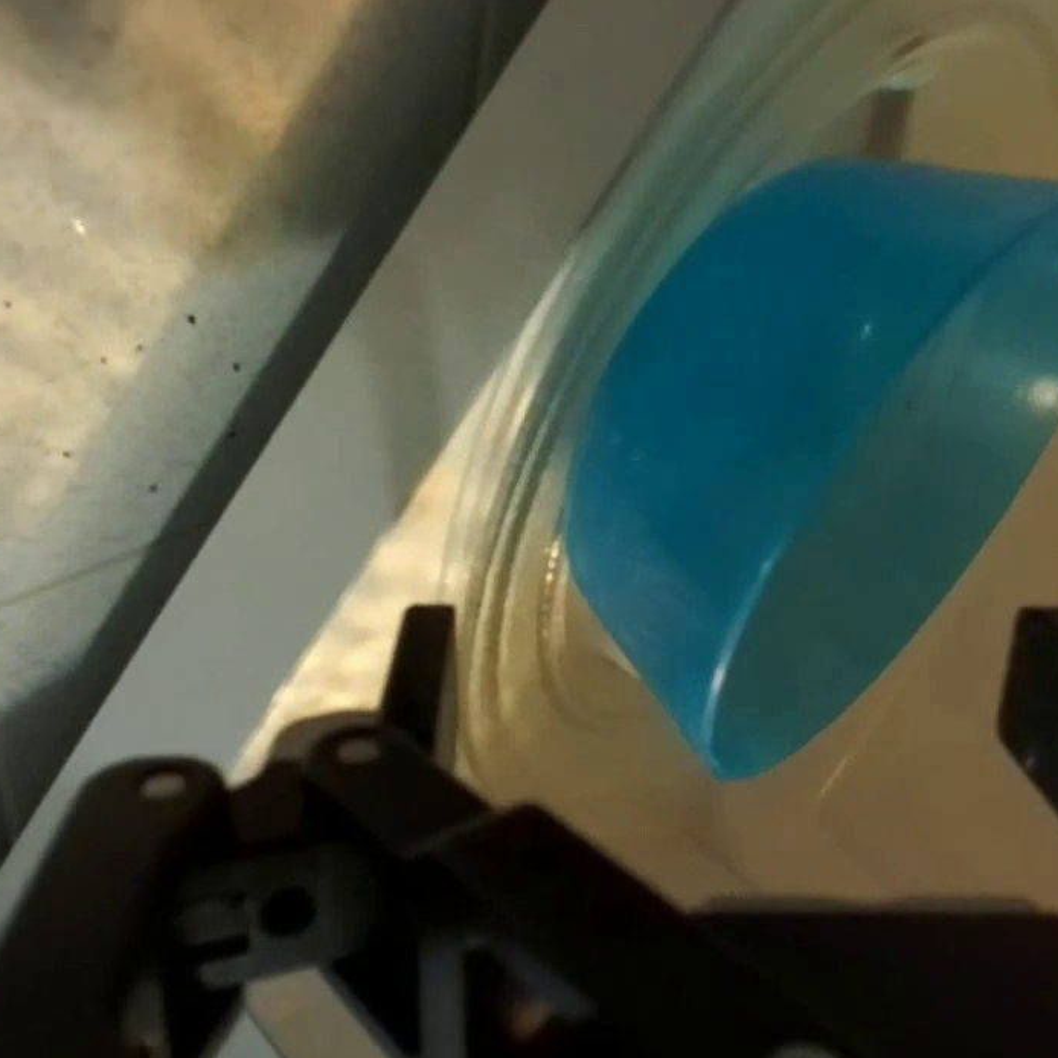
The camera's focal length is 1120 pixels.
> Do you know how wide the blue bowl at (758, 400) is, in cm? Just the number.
9.5
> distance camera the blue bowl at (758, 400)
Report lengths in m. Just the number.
0.162
